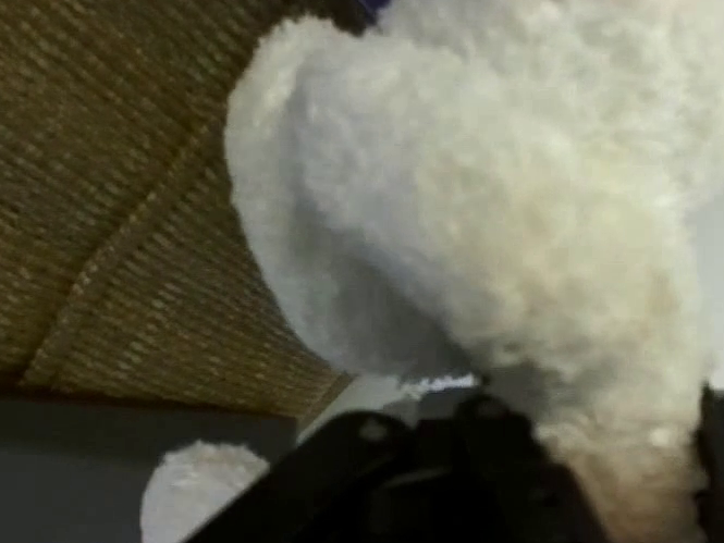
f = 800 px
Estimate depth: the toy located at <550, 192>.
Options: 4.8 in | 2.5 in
4.8 in
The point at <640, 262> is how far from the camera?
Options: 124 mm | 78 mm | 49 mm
124 mm
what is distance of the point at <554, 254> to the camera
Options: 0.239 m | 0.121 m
0.121 m
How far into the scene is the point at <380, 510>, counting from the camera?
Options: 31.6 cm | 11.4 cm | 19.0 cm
11.4 cm
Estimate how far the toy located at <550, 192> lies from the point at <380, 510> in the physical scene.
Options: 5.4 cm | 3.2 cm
5.4 cm
